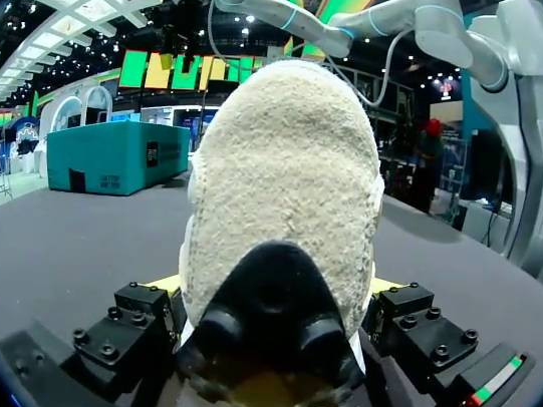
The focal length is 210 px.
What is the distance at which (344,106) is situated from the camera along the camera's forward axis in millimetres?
73

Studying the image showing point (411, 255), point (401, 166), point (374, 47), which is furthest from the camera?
point (374, 47)

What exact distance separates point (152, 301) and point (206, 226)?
0.039m

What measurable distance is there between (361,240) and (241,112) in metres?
0.062

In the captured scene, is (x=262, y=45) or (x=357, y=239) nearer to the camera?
(x=357, y=239)

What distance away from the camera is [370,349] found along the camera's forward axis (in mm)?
89

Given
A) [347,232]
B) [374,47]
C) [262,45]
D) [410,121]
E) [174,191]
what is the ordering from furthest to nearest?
[262,45] > [374,47] > [410,121] > [174,191] > [347,232]

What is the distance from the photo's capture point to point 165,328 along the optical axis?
0.230ft

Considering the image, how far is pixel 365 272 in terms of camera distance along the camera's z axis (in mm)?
67

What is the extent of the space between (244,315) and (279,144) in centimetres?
5.6

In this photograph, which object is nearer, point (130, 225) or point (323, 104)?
point (323, 104)

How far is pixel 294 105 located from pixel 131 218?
26.7 cm

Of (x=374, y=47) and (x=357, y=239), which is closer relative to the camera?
(x=357, y=239)

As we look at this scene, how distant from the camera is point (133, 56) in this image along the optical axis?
13.744 ft

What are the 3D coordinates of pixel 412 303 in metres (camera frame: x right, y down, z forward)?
(0.054, 0.040, 0.063)

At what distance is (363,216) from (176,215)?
0.262 meters

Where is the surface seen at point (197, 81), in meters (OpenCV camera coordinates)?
(-2.002, -3.186, 4.696)

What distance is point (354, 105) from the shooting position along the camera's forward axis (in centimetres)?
7.5

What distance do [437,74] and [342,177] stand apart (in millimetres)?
5201

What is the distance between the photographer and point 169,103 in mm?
4894

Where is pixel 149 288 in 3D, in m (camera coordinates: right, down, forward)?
(-0.055, 0.037, 0.078)

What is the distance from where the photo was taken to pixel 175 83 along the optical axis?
4.682m

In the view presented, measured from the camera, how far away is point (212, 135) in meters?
0.075
